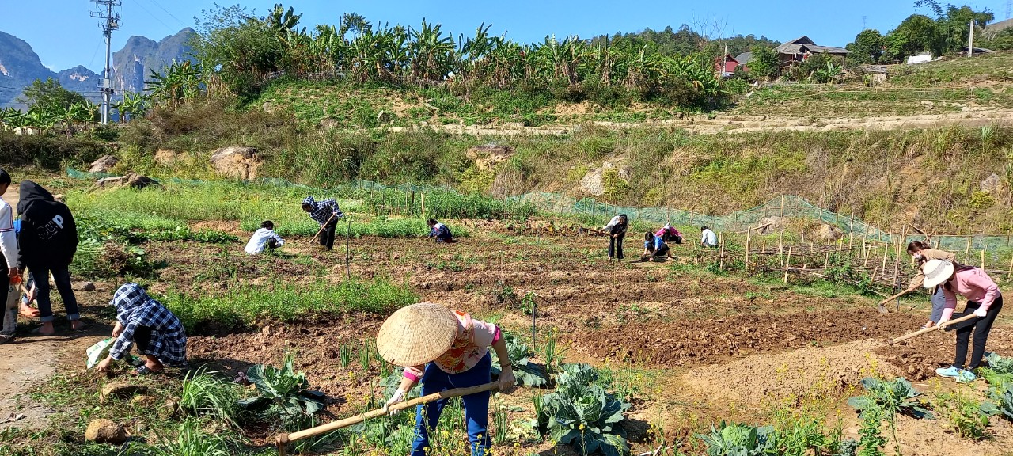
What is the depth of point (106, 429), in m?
3.48
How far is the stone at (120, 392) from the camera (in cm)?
412.1
